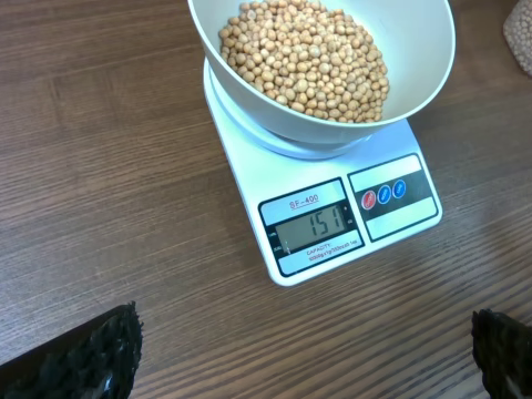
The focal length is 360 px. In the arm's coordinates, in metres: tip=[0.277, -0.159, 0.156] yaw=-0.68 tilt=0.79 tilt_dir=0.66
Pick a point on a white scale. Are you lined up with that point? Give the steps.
White scale: at (340, 198)
Spot straight below the gripper: (257, 319)
Error right in the picture ≈ 0.055 m
Error up in the picture ≈ 0.087 m
Picture right, in the arm's axes = (cos(yaw), sin(yaw)) = (cos(-0.68), sin(-0.68)) = (0.778, -0.629)
Picture up, in the arm's axes = (-sin(yaw), cos(yaw)) = (0.629, 0.778)
Move = error right × picture right + error up × picture up = 0.055 × (0.778, -0.629) + 0.087 × (0.629, 0.778) = (0.098, 0.033) m
Target = tip + move = (0.277, -0.159) + (0.098, 0.033) = (0.375, -0.126) m
Distance to move = √(0.098² + 0.033²) = 0.103 m
Lined up (within 0.02 m)? 0.103 ≥ 0.02, so no
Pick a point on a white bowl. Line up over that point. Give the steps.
White bowl: at (409, 27)
Spot straight below the gripper: (257, 319)
Error right in the picture ≈ 0.092 m
Error up in the picture ≈ 0.207 m
Picture right, in the arm's axes = (cos(yaw), sin(yaw)) = (cos(-0.68), sin(-0.68)) = (0.778, -0.629)
Picture up, in the arm's axes = (-sin(yaw), cos(yaw)) = (0.629, 0.778)
Move = error right × picture right + error up × picture up = 0.092 × (0.778, -0.629) + 0.207 × (0.629, 0.778) = (0.202, 0.103) m
Target = tip + move = (0.277, -0.159) + (0.202, 0.103) = (0.479, -0.056) m
Distance to move = √(0.202² + 0.103²) = 0.227 m
Lined up already (within 0.02 m)? 0.227 ≥ 0.02, so no
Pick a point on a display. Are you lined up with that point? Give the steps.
Display: at (316, 226)
Spot straight below the gripper: (257, 319)
Error right in the picture ≈ 0.037 m
Error up in the picture ≈ 0.065 m
Picture right, in the arm's axes = (cos(yaw), sin(yaw)) = (cos(-0.68), sin(-0.68)) = (0.778, -0.629)
Picture up, in the arm's axes = (-sin(yaw), cos(yaw)) = (0.629, 0.778)
Move = error right × picture right + error up × picture up = 0.037 × (0.778, -0.629) + 0.065 × (0.629, 0.778) = (0.070, 0.027) m
Target = tip + move = (0.277, -0.159) + (0.070, 0.027) = (0.347, -0.132) m
Distance to move = √(0.070² + 0.027²) = 0.075 m
Lined up (within 0.02 m)? 0.075 ≥ 0.02, so no
